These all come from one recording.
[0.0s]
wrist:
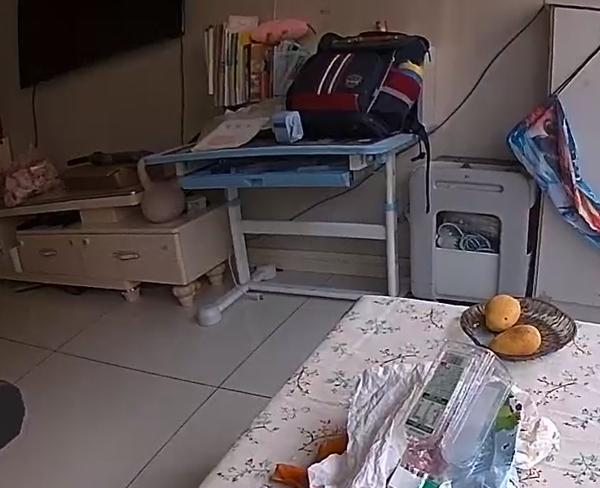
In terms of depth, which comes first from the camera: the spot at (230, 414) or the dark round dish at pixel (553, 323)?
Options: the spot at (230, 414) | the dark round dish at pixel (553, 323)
the dark round dish at pixel (553, 323)
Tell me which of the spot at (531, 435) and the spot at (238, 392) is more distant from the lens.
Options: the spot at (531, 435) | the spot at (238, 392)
the spot at (238, 392)
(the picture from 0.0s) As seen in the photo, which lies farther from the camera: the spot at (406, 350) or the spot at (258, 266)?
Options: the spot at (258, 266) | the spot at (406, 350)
the spot at (258, 266)
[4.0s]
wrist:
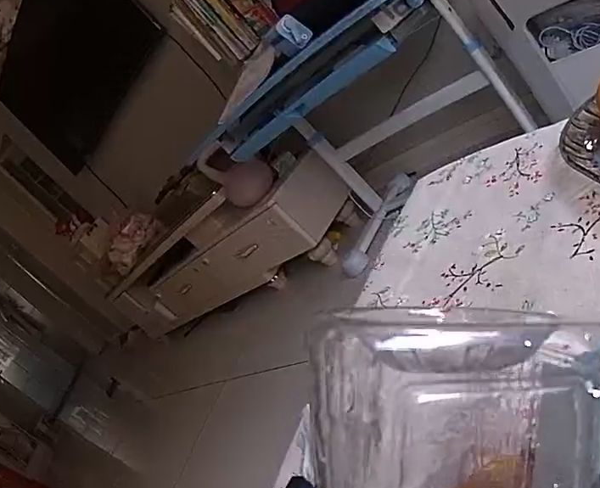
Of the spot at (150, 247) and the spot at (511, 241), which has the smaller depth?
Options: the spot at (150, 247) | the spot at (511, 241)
the spot at (511, 241)
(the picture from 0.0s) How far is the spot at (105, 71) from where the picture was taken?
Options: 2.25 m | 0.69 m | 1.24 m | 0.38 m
2.25 m
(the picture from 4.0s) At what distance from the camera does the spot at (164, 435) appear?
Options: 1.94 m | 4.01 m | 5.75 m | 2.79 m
1.94 m
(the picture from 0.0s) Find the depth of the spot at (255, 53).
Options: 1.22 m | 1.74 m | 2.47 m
1.74 m
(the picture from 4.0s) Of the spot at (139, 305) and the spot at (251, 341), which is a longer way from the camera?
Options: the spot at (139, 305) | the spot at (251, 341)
the spot at (139, 305)
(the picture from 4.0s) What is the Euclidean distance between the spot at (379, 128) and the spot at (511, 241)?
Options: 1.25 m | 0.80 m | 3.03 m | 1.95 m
1.25 m
